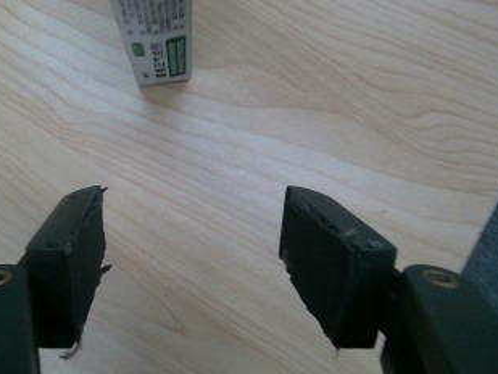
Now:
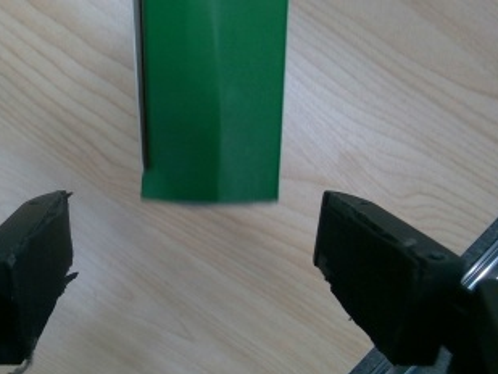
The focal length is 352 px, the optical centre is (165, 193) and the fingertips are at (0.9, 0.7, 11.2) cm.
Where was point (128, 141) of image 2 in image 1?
[90, 83]
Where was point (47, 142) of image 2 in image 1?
[0, 91]
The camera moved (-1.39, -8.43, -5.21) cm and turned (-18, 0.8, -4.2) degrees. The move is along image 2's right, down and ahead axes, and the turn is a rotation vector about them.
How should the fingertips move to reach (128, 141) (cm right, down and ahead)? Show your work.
Same point in image 1: (90, 83)
Lens distortion: small
Corrected for the turn = (90, 83) rotated by (18, -0.8, 4.2) degrees = (86, -64)
Parallax in y = -64 - 141 = -205 px
Pixels from centre = -64 - 193 = -257 px
Depth = (focal length * move down - pixels from centre * move ahead) / parallax = (352 * (-8.43) - (-257) * (-5.21)) / (-205) = (-2967.36 - 1338.97) / (-205) = -4306.33 / (-205) = 21.0 cm
Right of the camera = (x - centre x) * depth / focal length = (128 - 165) * 21.0 / 352 = -2.2 cm
Down from the camera = (y - centre y) * depth / focal length = (141 - 193) * 21.0 / 352 = -3.1 cm
From the fingertips = (right, down, depth) - fingertips = (-2.2, -3.1, 21.0) - (0.9, 0.7, 11.2) = (-3.1, -3.8, 9.8) cm
Between the fingers? no
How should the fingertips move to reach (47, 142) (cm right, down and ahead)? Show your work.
Same point in image 1: (0, 91)
Lens distortion: small
Corrected for the turn = (0, 91) rotated by (18, -0.8, 4.2) degrees = (-21, -62)
Parallax in y = -62 - 142 = -204 px
Pixels from centre = -62 - 193 = -255 px
Depth = (focal length * move down - pixels from centre * move ahead) / parallax = (352 * (-8.43) - (-255) * (-5.21)) / (-204) = (-2967.36 - 1328.55) / (-204) = -4295.91 / (-204) = 21.1 cm
Right of the camera = (x - centre x) * depth / focal length = (47 - 165) * 21.1 / 352 = -7.1 cm
Down from the camera = (y - centre y) * depth / focal length = (142 - 193) * 21.1 / 352 = -3.1 cm
From the fingertips = (right, down, depth) - fingertips = (-7.1, -3.1, 21.1) - (0.9, 0.7, 11.2) = (-8.0, -3.8, 9.9) cm
Between the fingers? no
